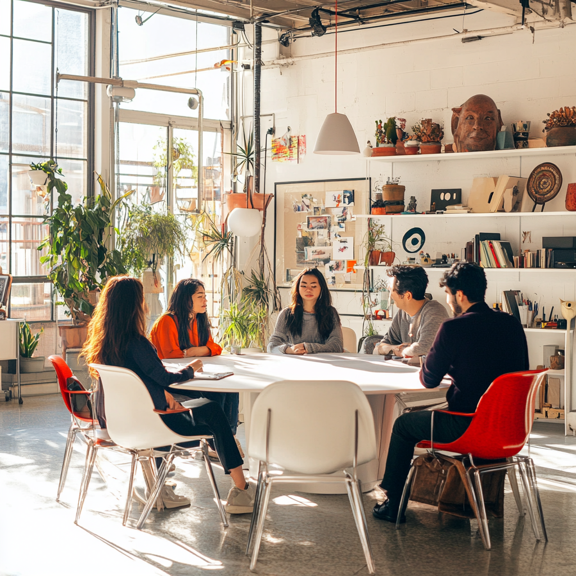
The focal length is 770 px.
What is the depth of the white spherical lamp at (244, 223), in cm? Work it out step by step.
Opposite edges: (227, 222), (262, 222)
Actual size ≈ 32.7 cm
Size in pixels = 262 - 227 = 35 px
Depth = focal length × actual size / size in pixels = 770 × 32.7 / 35 = 719.4 cm
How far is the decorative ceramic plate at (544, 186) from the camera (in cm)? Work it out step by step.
Opposite edges: (543, 163), (543, 205)
Actual size ≈ 34.0 cm
Size in pixels = 205 - 163 = 42 px
Depth = focal length × actual size / size in pixels = 770 × 34.0 / 42 = 623.3 cm
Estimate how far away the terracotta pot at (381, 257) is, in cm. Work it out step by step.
Opposite edges: (368, 257), (394, 257)
Actual size ≈ 24.0 cm
Size in pixels = 394 - 368 = 26 px
Depth = focal length × actual size / size in pixels = 770 × 24.0 / 26 = 710.8 cm
